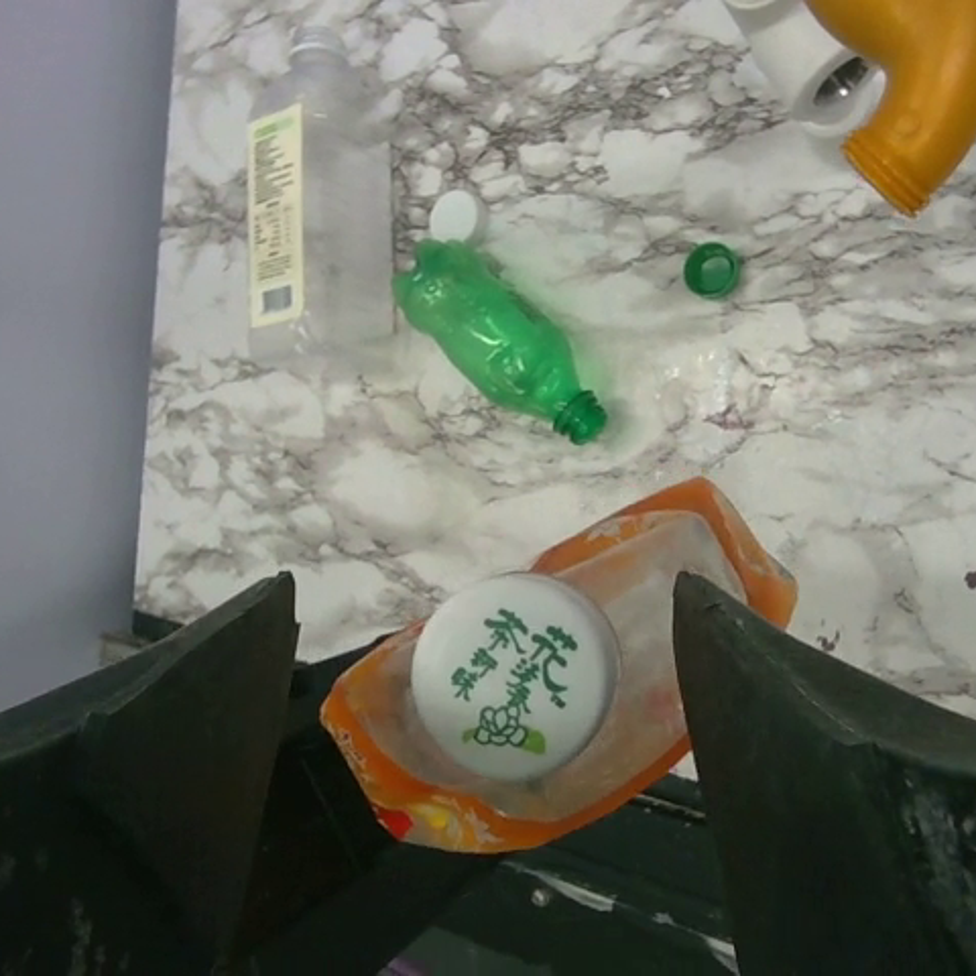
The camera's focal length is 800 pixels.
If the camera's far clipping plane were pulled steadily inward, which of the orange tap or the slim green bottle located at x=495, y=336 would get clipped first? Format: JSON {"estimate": "the slim green bottle"}
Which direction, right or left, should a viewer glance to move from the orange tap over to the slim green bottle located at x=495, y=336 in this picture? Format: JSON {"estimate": "left"}
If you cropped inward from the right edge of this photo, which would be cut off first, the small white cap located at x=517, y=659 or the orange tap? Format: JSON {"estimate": "the orange tap"}
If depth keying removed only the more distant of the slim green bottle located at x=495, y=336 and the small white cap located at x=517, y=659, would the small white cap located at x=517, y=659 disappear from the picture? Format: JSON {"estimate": "no"}
